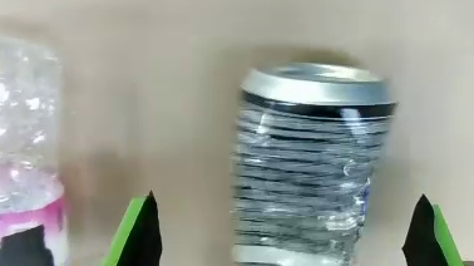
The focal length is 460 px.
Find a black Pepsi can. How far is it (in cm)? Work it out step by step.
Pixel: (305, 208)
Endpoints: (234, 211), (362, 225)
Apparent span = √((362 − 234)² + (225 − 211)²) = 129 px
Real span ≈ 4.0 cm
Depth = focal length × real span / apparent span = 460 × 4.0 / 129 = 14.3 cm
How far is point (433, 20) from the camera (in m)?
0.17
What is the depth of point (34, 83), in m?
0.15
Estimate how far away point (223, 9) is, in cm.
16.9
